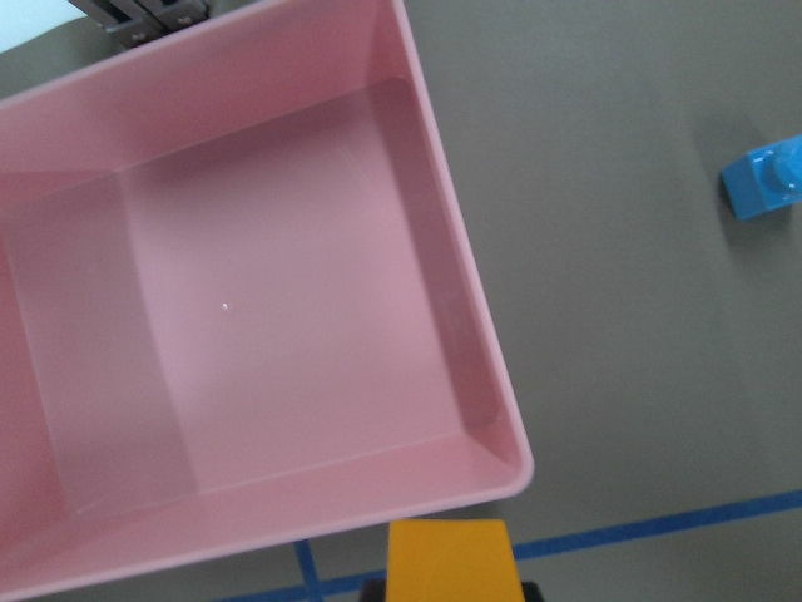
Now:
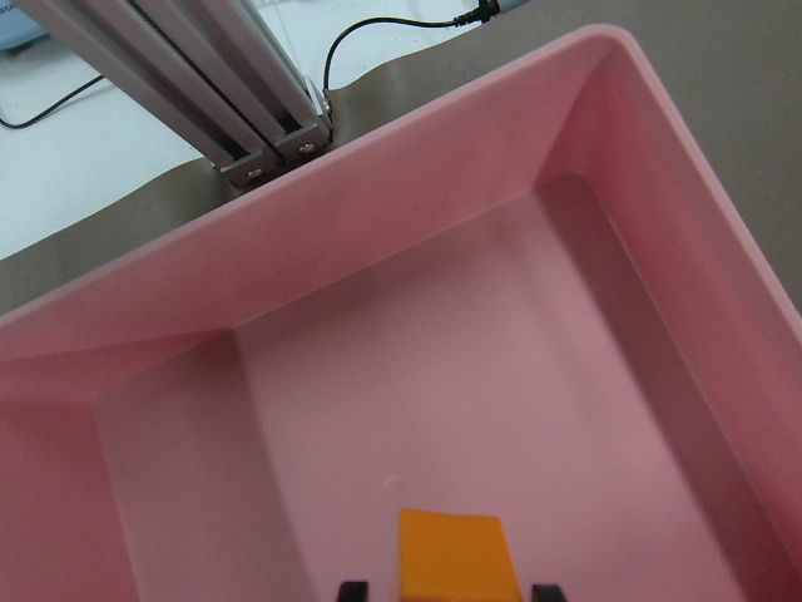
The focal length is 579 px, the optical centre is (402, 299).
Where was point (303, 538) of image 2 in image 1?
[159, 341]
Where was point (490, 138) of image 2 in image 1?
[307, 40]
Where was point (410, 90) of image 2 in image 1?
out of view
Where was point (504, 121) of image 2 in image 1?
[314, 28]
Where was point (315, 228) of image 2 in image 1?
[166, 97]
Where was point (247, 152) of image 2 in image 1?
[129, 17]
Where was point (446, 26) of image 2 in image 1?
out of view
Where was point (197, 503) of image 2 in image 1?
[81, 308]
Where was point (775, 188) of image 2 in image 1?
[553, 112]
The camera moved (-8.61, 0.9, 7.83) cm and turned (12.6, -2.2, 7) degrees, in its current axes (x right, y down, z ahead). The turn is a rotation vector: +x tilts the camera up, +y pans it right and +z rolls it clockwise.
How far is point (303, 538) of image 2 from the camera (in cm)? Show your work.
Same point in image 1: (159, 341)
Lens distortion: small
Corrected for the turn = (159, 341) rotated by (-12.6, 2.2, -7) degrees = (189, 501)
Parallax in x = 189 - 303 = -114 px
Pixels from centre = 189 - 402 = -213 px
Depth = (focal length * move right - pixels from centre * move ahead) / parallax = (579 * (-8.61) - (-213) * 7.83) / (-114) = (-4985.19 - (-1667.79)) / (-114) = -3317.4 / (-114) = 29.1 cm
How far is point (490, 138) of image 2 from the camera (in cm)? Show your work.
Same point in image 1: (307, 40)
Lens distortion: small
Corrected for the turn = (307, 40) rotated by (-12.6, 2.2, -7) degrees = (314, 193)
Parallax in x = 314 - 490 = -176 px
Pixels from centre = 314 - 402 = -88 px
Depth = (focal length * move right - pixels from centre * move ahead) / parallax = (579 * (-8.61) - (-88) * 7.83) / (-176) = (-4985.19 - (-689.04)) / (-176) = -4296.15 / (-176) = 24.4 cm
